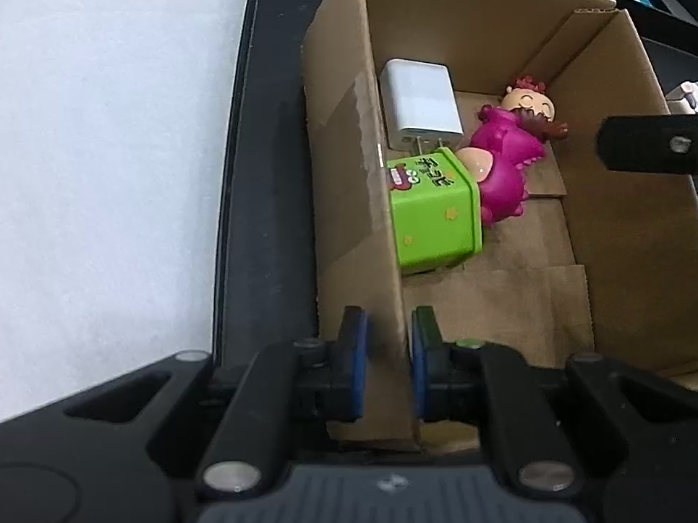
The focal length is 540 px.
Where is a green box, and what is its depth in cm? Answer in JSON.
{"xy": [437, 216], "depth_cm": 22.3}
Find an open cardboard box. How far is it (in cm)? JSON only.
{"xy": [644, 251], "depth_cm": 24.9}
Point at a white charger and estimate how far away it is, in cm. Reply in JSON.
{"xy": [420, 104], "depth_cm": 27.7}
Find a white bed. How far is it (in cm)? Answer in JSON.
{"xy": [35, 35], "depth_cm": 25.3}
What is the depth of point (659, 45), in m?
0.424
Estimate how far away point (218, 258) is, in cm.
20.9
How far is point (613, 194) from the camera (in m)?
0.269
